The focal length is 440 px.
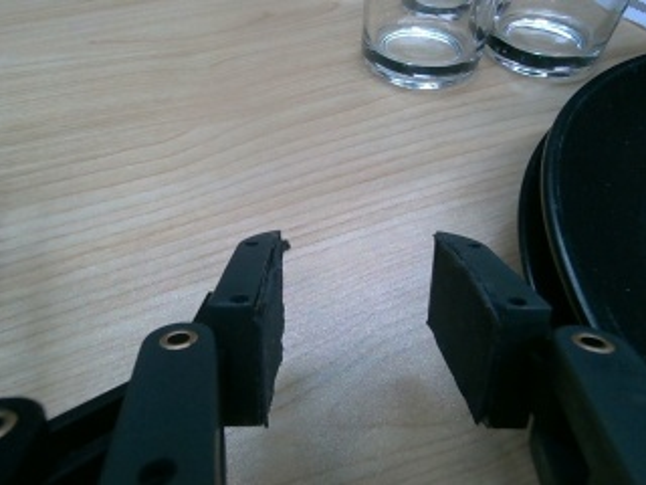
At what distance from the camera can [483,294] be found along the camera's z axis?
0.243 feet

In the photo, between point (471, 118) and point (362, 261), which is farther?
point (471, 118)

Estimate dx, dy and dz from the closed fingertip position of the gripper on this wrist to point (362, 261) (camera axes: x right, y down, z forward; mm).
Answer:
(5, -2, 28)

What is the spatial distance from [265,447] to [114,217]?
95 mm

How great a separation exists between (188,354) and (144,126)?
0.489 feet

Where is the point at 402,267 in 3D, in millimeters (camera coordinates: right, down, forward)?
(25, 8, 140)

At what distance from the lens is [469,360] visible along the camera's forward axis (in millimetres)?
79

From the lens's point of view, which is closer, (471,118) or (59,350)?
(59,350)

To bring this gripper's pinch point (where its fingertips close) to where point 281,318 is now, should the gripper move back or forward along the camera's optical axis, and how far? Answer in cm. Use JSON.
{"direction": "back", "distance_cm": 2.1}

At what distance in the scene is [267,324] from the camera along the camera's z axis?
0.251 ft

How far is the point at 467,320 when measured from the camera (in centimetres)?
8.0

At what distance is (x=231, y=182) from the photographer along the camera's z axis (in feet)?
0.54

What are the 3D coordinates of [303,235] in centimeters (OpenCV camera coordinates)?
(-0.7, -0.2, 14.8)

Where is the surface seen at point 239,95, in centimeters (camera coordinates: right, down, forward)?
(-3.8, -6.7, 19.9)

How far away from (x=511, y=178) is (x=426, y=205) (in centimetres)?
3.7

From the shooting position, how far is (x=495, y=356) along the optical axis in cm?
7.0

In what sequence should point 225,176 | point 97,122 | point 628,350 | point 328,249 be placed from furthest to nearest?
point 97,122
point 225,176
point 328,249
point 628,350

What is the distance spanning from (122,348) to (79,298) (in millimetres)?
24

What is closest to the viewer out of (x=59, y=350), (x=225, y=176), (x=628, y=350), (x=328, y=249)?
(x=628, y=350)

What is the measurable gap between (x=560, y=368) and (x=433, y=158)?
124mm

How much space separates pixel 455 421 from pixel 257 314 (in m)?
0.07

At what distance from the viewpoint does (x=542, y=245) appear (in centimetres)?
11.0

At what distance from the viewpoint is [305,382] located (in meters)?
0.12

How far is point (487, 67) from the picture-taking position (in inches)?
8.59

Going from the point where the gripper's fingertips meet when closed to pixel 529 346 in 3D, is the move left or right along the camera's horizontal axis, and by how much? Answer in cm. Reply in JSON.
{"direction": "right", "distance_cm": 2.5}

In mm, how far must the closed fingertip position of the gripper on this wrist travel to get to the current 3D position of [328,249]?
32

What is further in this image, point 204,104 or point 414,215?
point 204,104
